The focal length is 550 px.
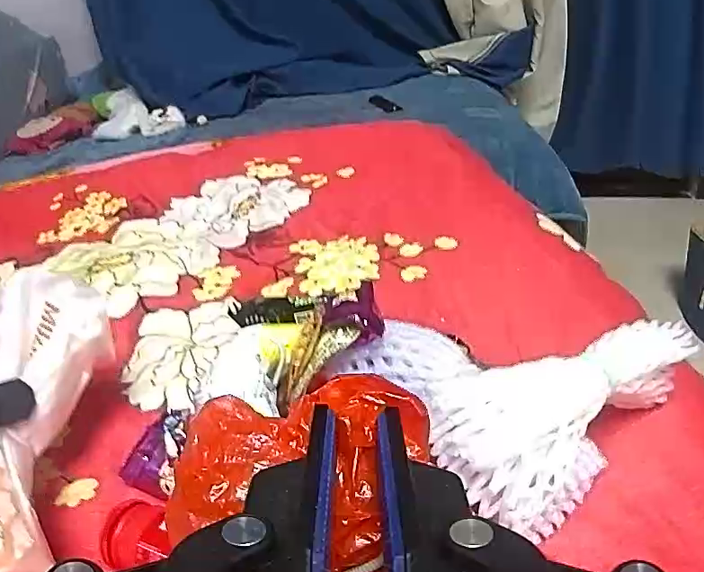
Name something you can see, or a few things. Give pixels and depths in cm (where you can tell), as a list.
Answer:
- white foam net (540,408)
- crumpled red plastic bag (253,462)
- red cap (136,525): 19.1 cm

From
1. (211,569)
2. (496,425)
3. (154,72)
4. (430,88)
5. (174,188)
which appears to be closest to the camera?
(211,569)

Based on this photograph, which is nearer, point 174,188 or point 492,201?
point 492,201

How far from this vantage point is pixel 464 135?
1017 mm

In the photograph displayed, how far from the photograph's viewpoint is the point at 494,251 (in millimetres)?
403

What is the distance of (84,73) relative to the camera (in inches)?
67.05

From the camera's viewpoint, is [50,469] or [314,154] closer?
[50,469]

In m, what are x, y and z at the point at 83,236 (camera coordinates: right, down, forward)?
(-0.262, -0.049, 0.491)

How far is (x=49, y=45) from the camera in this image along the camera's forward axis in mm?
1610

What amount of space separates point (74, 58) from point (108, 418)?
1.87 metres

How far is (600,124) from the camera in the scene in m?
1.72

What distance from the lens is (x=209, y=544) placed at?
0.07 metres

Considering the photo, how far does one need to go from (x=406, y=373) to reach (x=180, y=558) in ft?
0.62

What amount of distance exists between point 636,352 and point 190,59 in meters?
1.57

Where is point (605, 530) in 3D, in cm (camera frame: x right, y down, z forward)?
(10.7, 10.3, 19.8)

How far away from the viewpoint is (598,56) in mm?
1564

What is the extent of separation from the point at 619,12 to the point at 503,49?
49.4cm

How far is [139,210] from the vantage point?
1.706 feet
